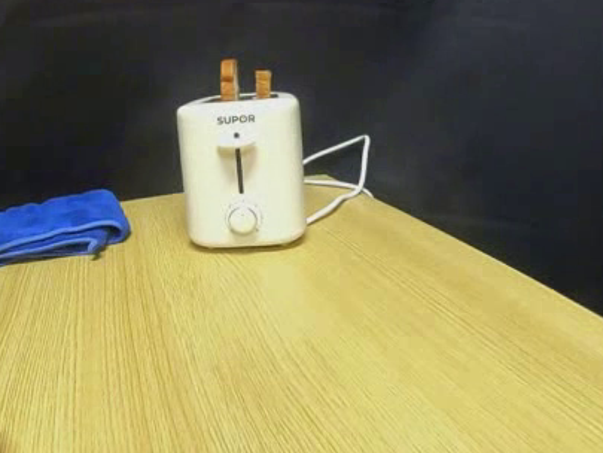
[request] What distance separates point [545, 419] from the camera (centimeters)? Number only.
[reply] 22.3
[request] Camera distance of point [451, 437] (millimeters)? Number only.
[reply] 217
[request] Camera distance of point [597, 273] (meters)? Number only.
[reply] 0.705
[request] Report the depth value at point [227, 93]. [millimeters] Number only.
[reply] 543
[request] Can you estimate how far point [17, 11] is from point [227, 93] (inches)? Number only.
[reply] 13.1
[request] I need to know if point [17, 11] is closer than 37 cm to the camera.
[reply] no
